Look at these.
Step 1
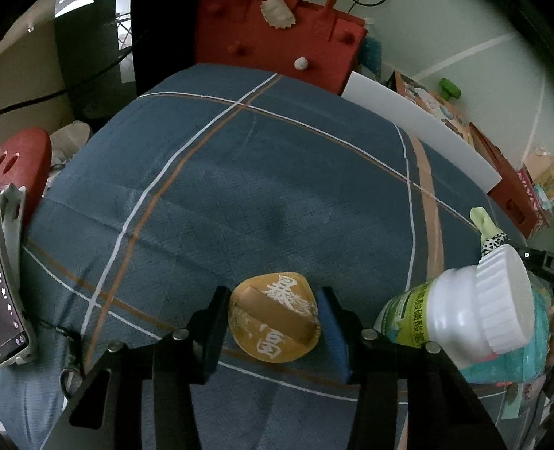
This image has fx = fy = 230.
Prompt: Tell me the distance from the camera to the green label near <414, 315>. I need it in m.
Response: 0.097

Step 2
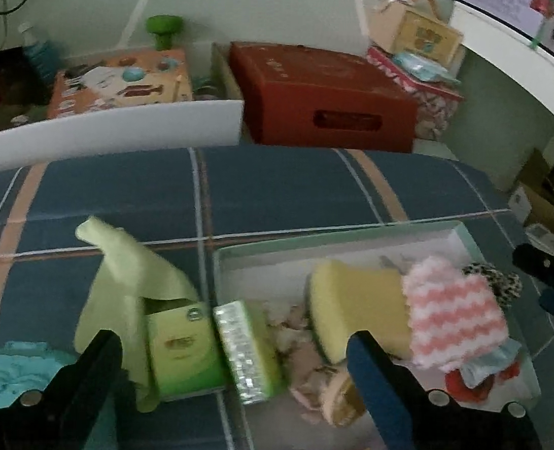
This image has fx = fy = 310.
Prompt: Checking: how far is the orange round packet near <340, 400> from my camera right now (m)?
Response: 0.172

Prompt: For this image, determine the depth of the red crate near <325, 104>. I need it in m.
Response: 0.502

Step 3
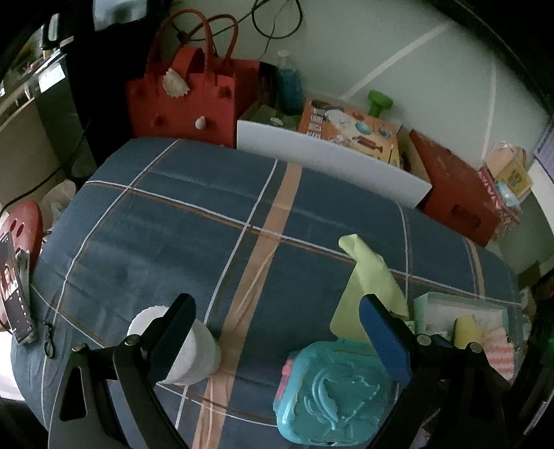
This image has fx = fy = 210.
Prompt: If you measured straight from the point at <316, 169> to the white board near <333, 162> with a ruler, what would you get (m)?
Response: 0.034

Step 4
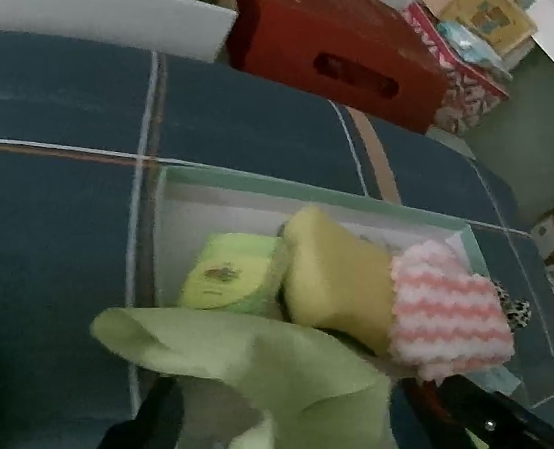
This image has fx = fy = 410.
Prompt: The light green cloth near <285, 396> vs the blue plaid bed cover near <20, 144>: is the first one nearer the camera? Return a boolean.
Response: True

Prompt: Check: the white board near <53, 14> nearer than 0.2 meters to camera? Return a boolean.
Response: False

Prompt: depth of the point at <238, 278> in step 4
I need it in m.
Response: 0.206

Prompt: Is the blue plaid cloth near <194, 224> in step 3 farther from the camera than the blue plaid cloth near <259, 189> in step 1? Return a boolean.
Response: True

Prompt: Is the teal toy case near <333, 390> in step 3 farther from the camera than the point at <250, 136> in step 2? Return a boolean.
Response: False

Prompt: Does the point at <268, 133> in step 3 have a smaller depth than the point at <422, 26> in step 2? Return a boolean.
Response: True

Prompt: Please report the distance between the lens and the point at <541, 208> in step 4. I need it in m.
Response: 1.519

